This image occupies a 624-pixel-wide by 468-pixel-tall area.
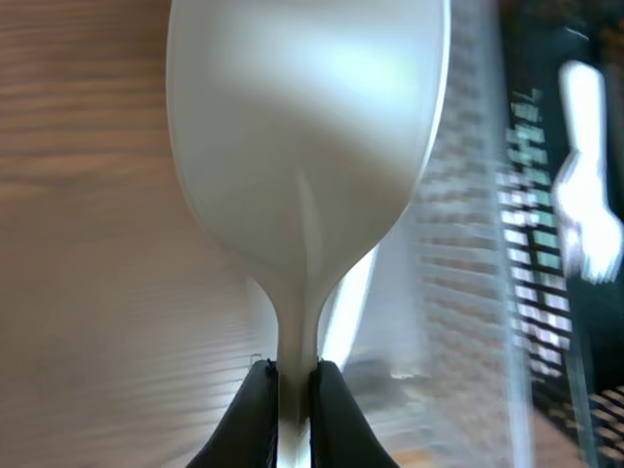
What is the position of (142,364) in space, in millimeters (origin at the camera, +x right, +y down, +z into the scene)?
(-113, 87, 274)

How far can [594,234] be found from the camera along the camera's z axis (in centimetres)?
31.3

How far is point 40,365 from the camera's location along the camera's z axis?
0.262 metres

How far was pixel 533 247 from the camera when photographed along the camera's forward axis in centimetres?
31.6

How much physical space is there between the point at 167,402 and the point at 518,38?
13.82 inches

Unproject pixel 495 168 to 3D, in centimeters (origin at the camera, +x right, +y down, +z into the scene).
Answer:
(13.2, -4.7, 31.1)

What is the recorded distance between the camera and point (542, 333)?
12.65 inches

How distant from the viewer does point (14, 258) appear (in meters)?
0.258

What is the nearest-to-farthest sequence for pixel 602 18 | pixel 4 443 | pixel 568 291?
pixel 4 443 → pixel 602 18 → pixel 568 291

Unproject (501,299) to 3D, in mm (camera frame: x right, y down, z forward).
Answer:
(138, 48, 315)

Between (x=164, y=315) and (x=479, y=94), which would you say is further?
(x=479, y=94)

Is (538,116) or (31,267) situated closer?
(31,267)

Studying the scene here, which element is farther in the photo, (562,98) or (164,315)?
(562,98)

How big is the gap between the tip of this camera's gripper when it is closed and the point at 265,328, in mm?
199

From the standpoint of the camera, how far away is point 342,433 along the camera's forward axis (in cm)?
6.4

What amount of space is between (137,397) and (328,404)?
248 mm

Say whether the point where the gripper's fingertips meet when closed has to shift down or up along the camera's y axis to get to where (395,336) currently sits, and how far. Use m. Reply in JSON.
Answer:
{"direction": "down", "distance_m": 0.039}

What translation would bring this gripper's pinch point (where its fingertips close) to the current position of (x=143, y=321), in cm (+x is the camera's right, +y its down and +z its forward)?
(-10.6, 2.4, 17.9)

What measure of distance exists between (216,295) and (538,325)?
0.237 meters

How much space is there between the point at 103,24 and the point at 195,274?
0.573ft

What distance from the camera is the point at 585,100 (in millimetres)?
302

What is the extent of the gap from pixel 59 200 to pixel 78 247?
0.033 m

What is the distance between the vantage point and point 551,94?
30.9 cm

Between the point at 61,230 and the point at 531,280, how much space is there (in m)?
0.329

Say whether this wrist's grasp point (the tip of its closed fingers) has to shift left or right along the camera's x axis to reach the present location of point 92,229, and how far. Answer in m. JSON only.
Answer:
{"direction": "left", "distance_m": 0.137}

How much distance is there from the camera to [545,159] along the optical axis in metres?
0.313

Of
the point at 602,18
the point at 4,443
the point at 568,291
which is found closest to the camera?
the point at 4,443
